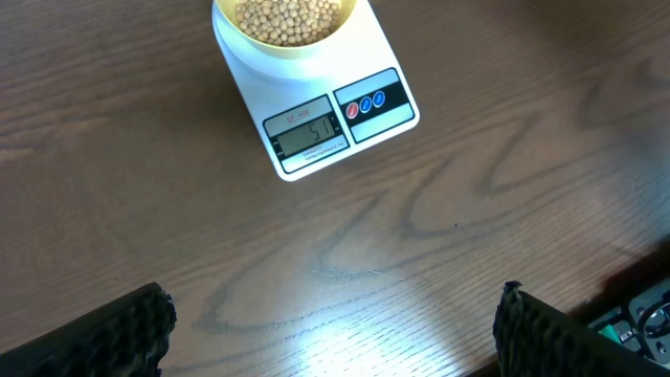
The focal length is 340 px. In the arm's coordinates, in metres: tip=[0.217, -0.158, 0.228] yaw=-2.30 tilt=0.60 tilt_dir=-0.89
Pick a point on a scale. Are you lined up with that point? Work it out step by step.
Scale: at (329, 100)
Going straight down, the gripper lands at: (309, 256)
Offset right in the image ≈ 0.015 m
Offset up in the image ≈ 0.149 m
Image right, in the arm's axes = (cos(yaw), sin(yaw)) = (cos(-2.30), sin(-2.30)) = (-0.666, -0.746)
Image up, in the arm's axes = (-sin(yaw), cos(yaw)) = (0.746, -0.666)
Move = offset right × image right + offset up × image up = 0.015 × (-0.666, -0.746) + 0.149 × (0.746, -0.666) = (0.101, -0.110) m
New position = tip + move = (0.217, -0.158) + (0.101, -0.110) = (0.318, -0.268) m
Distance to move = √(0.101² + (-0.110)²) = 0.149 m
Lined up (within 0.02 m)? 0.149 ≥ 0.02, so no
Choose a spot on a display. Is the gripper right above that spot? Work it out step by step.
Display: at (312, 132)
Going straight down, the gripper lands at: (309, 256)
Offset right in the image ≈ 0.000 m
Offset up in the image ≈ 0.118 m
Image right, in the arm's axes = (cos(yaw), sin(yaw)) = (cos(-2.30), sin(-2.30)) = (-0.666, -0.746)
Image up, in the arm's axes = (-sin(yaw), cos(yaw)) = (0.746, -0.666)
Move = offset right × image right + offset up × image up = 0.000 × (-0.666, -0.746) + 0.118 × (0.746, -0.666) = (0.088, -0.079) m
New position = tip + move = (0.217, -0.158) + (0.088, -0.079) = (0.305, -0.237) m
Distance to move = √(0.088² + (-0.079)²) = 0.118 m
Lined up (within 0.02 m)? 0.118 ≥ 0.02, so no
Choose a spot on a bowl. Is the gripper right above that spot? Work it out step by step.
Bowl: at (285, 52)
Going straight down, the gripper lands at: (309, 256)
Offset right in the image ≈ -0.025 m
Offset up in the image ≈ 0.164 m
Image right, in the arm's axes = (cos(yaw), sin(yaw)) = (cos(-2.30), sin(-2.30)) = (-0.666, -0.746)
Image up, in the arm's axes = (-sin(yaw), cos(yaw)) = (0.746, -0.666)
Move = offset right × image right + offset up × image up = -0.025 × (-0.666, -0.746) + 0.164 × (0.746, -0.666) = (0.139, -0.091) m
New position = tip + move = (0.217, -0.158) + (0.139, -0.091) = (0.356, -0.249) m
Distance to move = √(0.139² + (-0.091)²) = 0.166 m
Lined up (within 0.02 m)? 0.166 ≥ 0.02, so no
